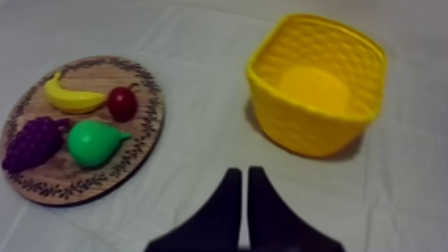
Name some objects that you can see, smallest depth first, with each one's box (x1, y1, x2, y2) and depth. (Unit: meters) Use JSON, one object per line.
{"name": "green toy pear", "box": [67, 121, 131, 168], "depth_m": 0.346}
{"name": "round wooden board", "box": [0, 56, 165, 206], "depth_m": 0.347}
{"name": "purple toy grapes", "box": [2, 117, 70, 173], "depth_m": 0.358}
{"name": "red toy cherry", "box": [107, 87, 137, 122], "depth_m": 0.407}
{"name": "yellow toy banana", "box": [44, 72, 106, 114], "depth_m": 0.410}
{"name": "yellow basket", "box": [246, 15, 386, 157], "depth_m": 0.521}

